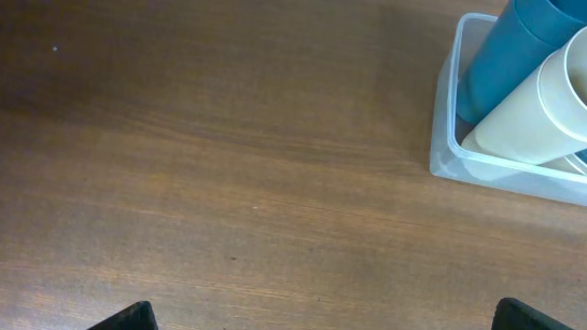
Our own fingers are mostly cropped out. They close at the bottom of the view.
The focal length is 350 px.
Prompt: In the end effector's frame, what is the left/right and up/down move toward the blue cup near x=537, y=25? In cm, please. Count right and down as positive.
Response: 18.1, -7.2

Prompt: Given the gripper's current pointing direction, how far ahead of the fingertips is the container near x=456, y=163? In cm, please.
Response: 29.2

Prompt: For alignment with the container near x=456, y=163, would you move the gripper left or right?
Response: right

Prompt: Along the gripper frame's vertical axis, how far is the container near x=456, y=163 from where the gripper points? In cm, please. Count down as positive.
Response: 6.7

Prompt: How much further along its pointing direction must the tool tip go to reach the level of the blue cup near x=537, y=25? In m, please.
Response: 0.264

